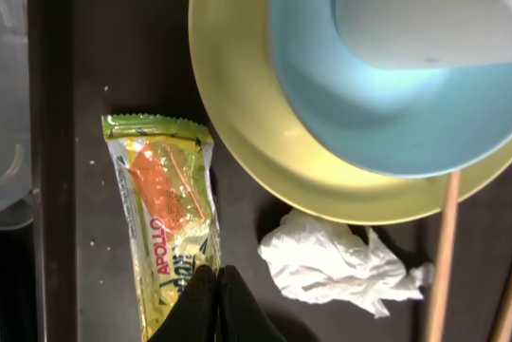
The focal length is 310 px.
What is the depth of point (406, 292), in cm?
16.2
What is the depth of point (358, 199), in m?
0.164
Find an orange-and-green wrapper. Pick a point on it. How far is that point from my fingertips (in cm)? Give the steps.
Where the fingertips would meet: pixel (210, 281), depth ≈ 9.5 cm
Orange-and-green wrapper: pixel (169, 203), depth ≈ 15.7 cm
Ahead = object depth − fingertip depth = 15.7 − 9.5 = 6.2 cm
Right of the fingertips ≈ -2.2 cm
Down from the fingertips ≈ -1.7 cm
Distance = √(ahead² + right² + down²) = √(6.2² + (-2.2)² + (-1.7)²) = 6.8 cm
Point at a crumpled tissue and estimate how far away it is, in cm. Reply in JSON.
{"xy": [335, 266], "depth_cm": 15.6}
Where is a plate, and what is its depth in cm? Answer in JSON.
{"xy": [240, 123], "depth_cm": 15.3}
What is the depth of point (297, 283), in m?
0.169
